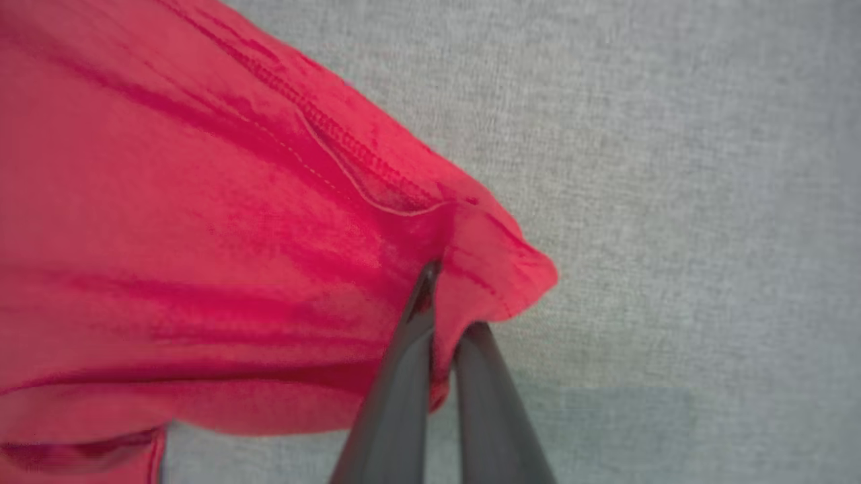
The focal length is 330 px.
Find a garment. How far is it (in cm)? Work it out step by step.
Position in the image: (231, 210)
Endpoints: (278, 42), (278, 433)
Apparent size = 433 − 42 = 391 px
Real size ≈ 12.6 cm
Depth = focal length × real size ÷ apparent size = 330 × 12.6 ÷ 391 = 10.6 cm
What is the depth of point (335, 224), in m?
0.105
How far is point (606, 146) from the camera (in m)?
0.103
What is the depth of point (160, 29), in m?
0.100
